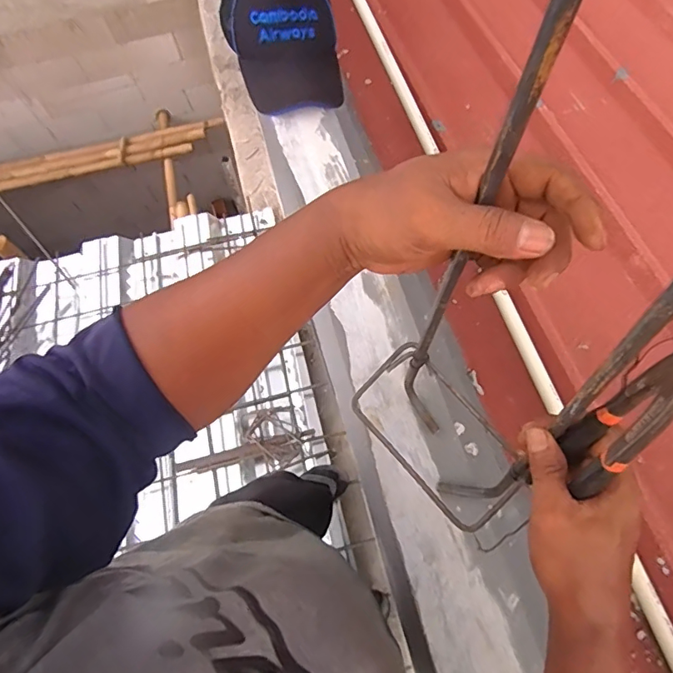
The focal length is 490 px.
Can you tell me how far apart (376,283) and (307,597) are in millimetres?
342

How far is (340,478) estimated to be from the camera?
1.435 meters

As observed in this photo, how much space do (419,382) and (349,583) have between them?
203 mm

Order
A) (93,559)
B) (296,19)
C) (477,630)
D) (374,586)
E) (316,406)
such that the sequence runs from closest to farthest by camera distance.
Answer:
(93,559) → (477,630) → (296,19) → (374,586) → (316,406)

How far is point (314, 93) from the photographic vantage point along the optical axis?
2.353 feet

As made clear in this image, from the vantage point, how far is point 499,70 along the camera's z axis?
4.409ft

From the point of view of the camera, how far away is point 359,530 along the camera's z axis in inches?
55.97

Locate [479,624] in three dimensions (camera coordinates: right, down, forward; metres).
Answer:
(0.129, 0.259, 0.442)

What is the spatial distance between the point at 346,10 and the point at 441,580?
1499mm

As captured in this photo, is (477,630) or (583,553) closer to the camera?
(583,553)

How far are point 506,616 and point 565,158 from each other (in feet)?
3.305

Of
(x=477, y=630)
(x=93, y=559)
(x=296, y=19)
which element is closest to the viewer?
(x=93, y=559)

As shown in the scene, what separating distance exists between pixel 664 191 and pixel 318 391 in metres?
1.064

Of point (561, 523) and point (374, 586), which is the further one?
point (374, 586)

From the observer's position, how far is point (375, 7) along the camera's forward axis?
1380mm

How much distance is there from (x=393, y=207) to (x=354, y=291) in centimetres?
33.4

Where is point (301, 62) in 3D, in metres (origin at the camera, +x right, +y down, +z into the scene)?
(-0.050, -0.405, 0.703)

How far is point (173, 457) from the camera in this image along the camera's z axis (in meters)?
1.534

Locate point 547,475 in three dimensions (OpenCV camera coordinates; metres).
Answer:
(0.136, 0.089, 0.308)

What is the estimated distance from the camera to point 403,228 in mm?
231

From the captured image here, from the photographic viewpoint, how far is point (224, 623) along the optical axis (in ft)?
0.834

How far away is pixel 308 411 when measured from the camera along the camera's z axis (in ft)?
5.078

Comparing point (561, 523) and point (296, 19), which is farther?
point (296, 19)
